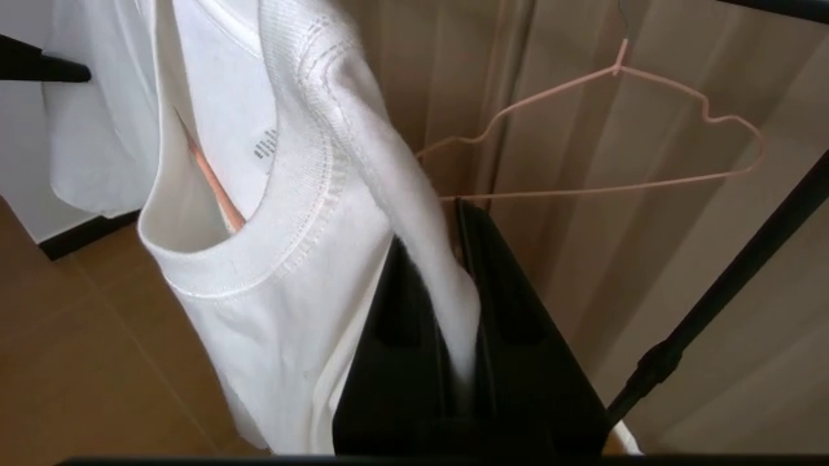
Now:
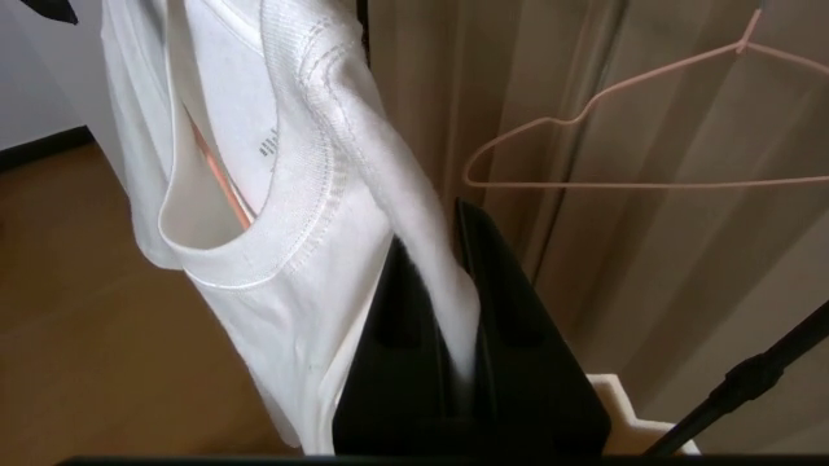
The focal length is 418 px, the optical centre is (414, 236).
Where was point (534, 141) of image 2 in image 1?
[458, 153]
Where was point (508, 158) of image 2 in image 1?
[435, 170]
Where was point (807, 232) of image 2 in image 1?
[694, 225]
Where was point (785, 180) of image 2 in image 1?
[673, 181]
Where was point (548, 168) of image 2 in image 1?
[473, 179]
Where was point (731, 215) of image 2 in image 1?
[634, 214]
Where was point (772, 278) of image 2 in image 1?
[671, 268]
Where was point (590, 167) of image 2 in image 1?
[510, 176]
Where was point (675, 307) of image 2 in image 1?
[595, 301]
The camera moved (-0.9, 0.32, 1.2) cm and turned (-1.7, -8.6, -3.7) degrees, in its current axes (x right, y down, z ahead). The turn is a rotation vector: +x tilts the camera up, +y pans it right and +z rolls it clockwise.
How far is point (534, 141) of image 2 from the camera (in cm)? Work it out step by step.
Match in image 1: (458, 153)
Lens distortion: small
With the camera's turn undone = (458, 153) rotated by (1.7, 8.6, 3.7) degrees = (529, 143)
Shift in x = 529 - 534 = -5 px, too small to triangulate
Depth by eye ≈ 101.3 cm
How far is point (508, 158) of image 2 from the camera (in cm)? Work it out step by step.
Match in image 1: (435, 170)
Lens distortion: small
With the camera's turn undone = (435, 170) rotated by (1.7, 8.6, 3.7) degrees = (504, 159)
Shift in x = 504 - 508 = -4 px, too small to triangulate
Depth by eye ≈ 110.9 cm
